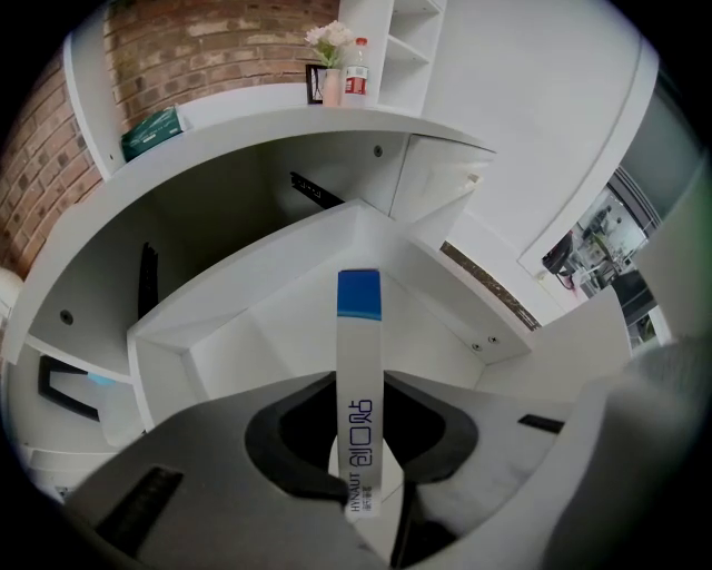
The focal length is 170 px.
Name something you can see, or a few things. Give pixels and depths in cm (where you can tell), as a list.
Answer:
- green pack (150, 130)
- box (357, 333): 8.4 cm
- bottle (357, 69)

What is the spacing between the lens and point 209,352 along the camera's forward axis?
166mm

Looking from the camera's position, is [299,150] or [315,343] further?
[299,150]

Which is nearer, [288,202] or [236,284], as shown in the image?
[236,284]

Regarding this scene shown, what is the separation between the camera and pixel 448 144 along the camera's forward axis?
7.11 inches

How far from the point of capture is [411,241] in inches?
7.73

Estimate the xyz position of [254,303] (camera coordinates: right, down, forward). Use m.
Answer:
(-0.136, 0.027, 0.204)

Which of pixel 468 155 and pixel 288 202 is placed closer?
pixel 468 155

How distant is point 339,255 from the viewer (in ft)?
0.87

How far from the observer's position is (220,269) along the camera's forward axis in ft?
0.46

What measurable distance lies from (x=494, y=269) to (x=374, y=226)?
3.638 ft

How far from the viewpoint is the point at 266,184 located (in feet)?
1.52

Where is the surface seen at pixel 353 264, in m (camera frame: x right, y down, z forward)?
(-0.004, -0.030, 0.262)

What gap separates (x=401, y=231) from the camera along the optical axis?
20.5 centimetres

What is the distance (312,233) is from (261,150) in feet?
1.38

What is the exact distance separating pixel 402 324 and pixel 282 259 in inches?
6.97

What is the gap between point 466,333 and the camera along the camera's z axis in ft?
0.65

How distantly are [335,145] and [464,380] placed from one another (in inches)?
15.67
